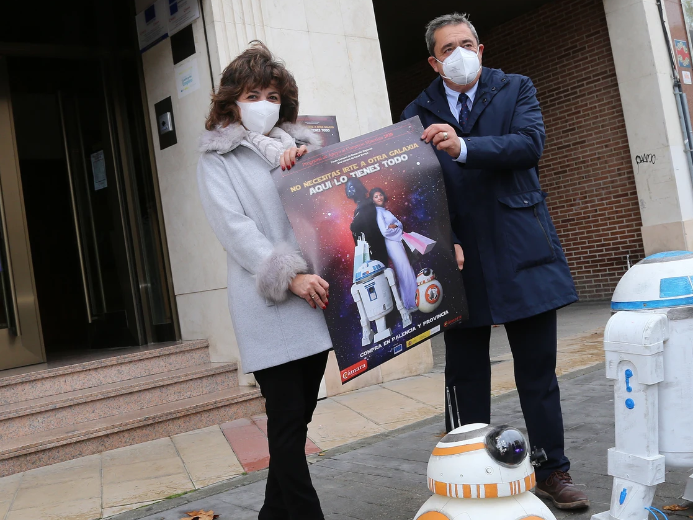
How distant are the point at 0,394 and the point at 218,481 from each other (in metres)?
1.96

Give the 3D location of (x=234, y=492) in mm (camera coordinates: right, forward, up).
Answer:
(-554, 3725, -1141)

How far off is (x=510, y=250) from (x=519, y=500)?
1210 millimetres

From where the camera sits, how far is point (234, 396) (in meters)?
5.47

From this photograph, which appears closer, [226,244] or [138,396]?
[226,244]

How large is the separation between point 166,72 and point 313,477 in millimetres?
3864

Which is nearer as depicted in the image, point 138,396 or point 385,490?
point 385,490

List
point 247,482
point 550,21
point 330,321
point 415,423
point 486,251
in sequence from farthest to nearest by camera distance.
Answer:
point 550,21 → point 415,423 → point 247,482 → point 486,251 → point 330,321

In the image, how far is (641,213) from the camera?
35.2ft

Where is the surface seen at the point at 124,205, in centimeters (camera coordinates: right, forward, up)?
(-202, 676, 50)

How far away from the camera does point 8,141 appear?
6678 millimetres

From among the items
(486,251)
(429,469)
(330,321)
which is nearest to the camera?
(429,469)

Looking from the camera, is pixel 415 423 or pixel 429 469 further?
pixel 415 423

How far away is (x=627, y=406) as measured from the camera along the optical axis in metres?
2.50

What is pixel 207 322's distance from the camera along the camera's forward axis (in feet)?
20.1

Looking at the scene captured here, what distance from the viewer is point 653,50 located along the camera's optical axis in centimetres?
1043

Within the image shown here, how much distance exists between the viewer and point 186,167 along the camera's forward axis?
614cm

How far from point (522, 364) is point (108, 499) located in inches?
84.4

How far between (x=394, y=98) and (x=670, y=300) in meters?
12.8

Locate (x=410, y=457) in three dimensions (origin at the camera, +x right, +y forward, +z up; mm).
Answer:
(325, 4056, -1030)

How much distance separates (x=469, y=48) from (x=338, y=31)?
373cm

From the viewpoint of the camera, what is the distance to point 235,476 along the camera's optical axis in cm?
399

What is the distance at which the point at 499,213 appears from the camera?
122 inches
